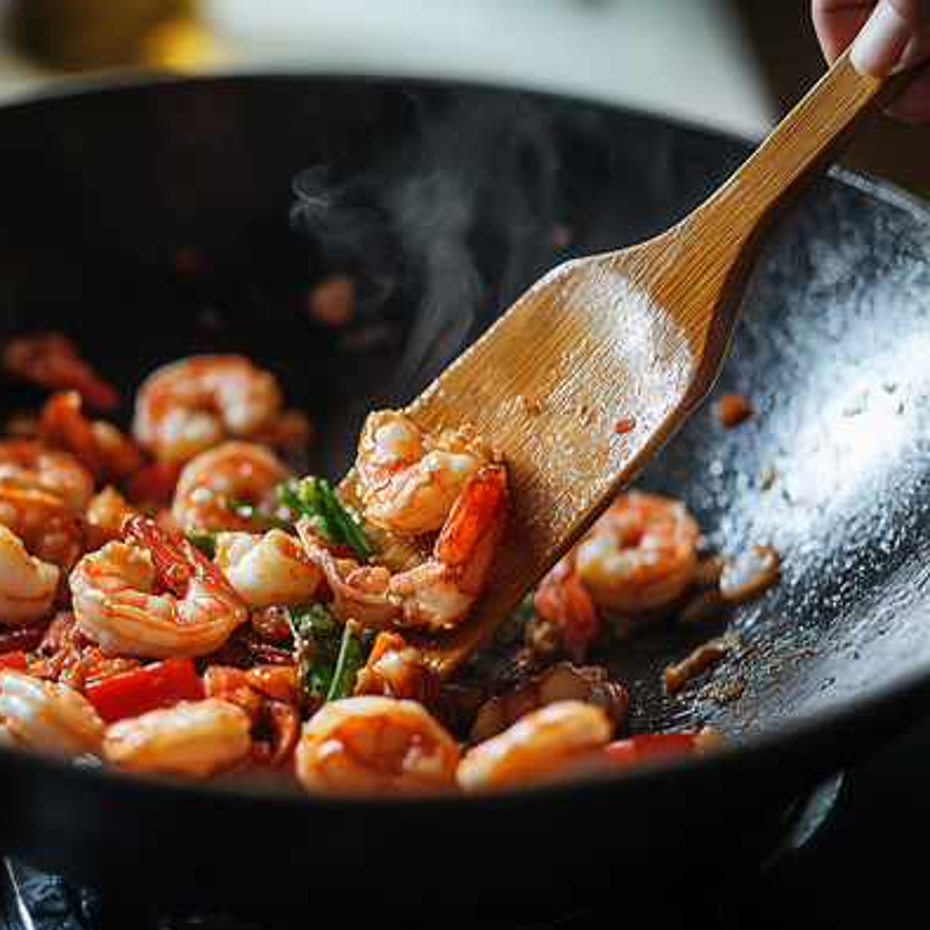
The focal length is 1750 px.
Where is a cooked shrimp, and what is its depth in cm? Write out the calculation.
Position in the image: (429, 578)
Edge pixels: (335, 615), (505, 519)
Apparent size = √((505 − 335)² + (615 − 519)²) = 195 px
Actual size ≈ 5.3 cm
Distance = focal length × actual size ÷ apparent size = 1750 × 5.3 ÷ 195 = 47.6 cm
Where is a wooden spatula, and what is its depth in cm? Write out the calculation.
Position in the image: (622, 351)
Edge pixels: (410, 639), (853, 69)
Apparent size = √((853 − 410)² + (639 − 69)²) = 722 px
Actual size ≈ 20.1 cm
Distance = focal length × actual size ÷ apparent size = 1750 × 20.1 ÷ 722 = 48.7 cm
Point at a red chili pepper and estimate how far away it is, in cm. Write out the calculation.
Position in the image: (147, 688)
Edge pixels: (93, 702), (198, 676)
Apparent size = √((198 − 93)² + (702 − 676)²) = 108 px
Actual size ≈ 2.8 cm
Distance = focal length × actual size ÷ apparent size = 1750 × 2.8 ÷ 108 = 45.4 cm
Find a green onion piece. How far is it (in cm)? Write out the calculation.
Position in the image: (326, 514)
Edge pixels: (279, 486), (375, 554)
Apparent size = √((375 − 279)² + (554 − 486)²) = 118 px
Actual size ≈ 3.4 cm
Distance = focal length × actual size ÷ apparent size = 1750 × 3.4 ÷ 118 = 50.4 cm
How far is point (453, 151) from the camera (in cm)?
60.2
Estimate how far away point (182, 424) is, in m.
0.58
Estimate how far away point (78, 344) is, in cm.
59.6
